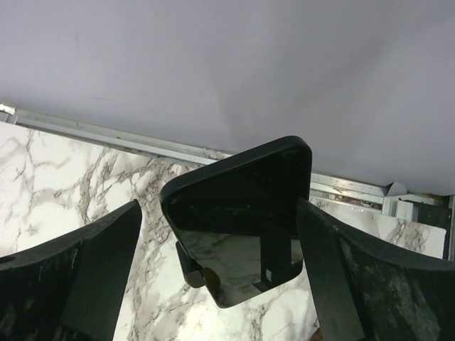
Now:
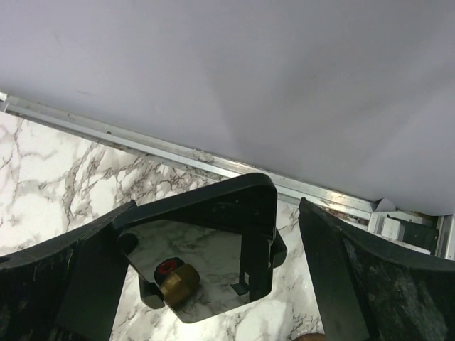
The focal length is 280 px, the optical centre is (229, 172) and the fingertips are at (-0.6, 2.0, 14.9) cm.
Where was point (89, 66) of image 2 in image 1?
[103, 69]
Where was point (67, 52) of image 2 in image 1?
[82, 56]
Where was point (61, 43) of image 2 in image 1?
[79, 48]
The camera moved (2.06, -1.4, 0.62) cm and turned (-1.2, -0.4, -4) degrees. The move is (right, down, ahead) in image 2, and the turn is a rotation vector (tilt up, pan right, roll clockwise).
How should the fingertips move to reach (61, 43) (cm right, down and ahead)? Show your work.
Same point in image 1: (79, 48)
Lens distortion: small
Without the rotation = (79, 48) rotated by (1.2, 0.4, 4) degrees = (89, 31)
Parallax in x = 89 - 61 = 28 px
Pixels from centre = 89 - 229 = -140 px
Depth = (focal length · move right - pixels from centre · move ahead) / parallax = (280 · 2.06 - (-140) · 0.62) / 28 = (576.8 - (-86.8)) / 28 = 663.6 / 28 = 23.7 cm
Right of the camera ≈ -14.4 cm
Down from the camera ≈ -11.0 cm
Offset = (right, down, depth) - fingertips = (-14.4, -11.0, 23.7) - (-0.6, 2.0, 14.9) = (-13.8, -13.0, 8.8) cm
If I closed now, would that point be between the fingertips? no
